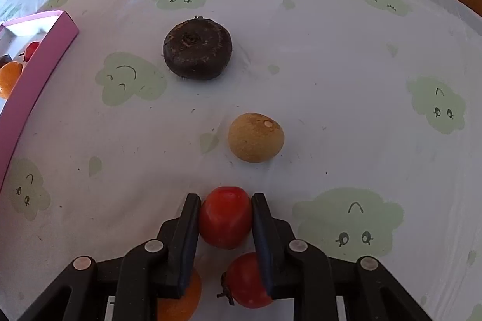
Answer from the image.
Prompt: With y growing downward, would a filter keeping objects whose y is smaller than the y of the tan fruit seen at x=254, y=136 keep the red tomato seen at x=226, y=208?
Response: no

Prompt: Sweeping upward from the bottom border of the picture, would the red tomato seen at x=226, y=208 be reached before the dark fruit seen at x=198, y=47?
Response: yes

